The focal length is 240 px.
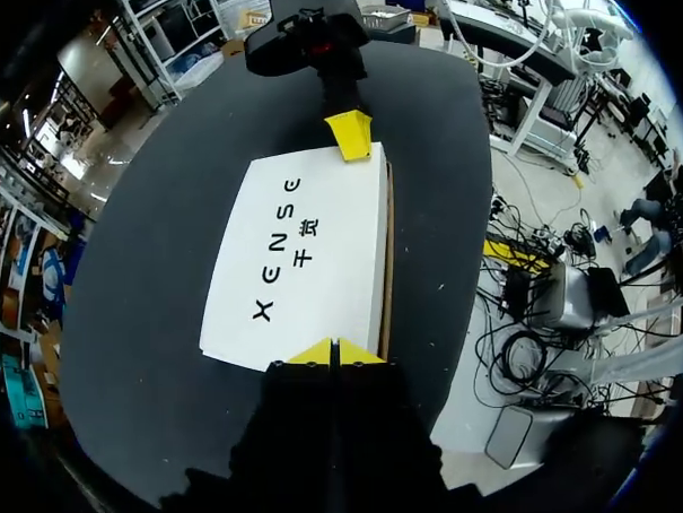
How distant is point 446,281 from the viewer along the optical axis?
0.665ft

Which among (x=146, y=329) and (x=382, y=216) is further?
(x=146, y=329)

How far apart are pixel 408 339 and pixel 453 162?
0.207m

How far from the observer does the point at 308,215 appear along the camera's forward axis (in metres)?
0.179

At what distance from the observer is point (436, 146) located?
0.258 m

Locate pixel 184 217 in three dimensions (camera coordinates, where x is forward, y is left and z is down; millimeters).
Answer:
(262, 206, -51)

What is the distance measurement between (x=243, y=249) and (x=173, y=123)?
0.452m

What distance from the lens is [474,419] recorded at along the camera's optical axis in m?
0.643

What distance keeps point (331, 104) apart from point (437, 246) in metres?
0.156

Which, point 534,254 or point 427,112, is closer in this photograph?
point 427,112

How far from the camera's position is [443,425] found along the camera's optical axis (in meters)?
0.661

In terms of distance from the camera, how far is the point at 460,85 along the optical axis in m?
0.310

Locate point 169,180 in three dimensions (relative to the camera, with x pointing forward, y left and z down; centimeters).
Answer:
(29.5, 27.4, -12.2)

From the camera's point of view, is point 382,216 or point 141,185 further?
point 141,185

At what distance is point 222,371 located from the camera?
19.2cm

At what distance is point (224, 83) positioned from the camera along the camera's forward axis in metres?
0.400

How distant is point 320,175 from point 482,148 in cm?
22.8
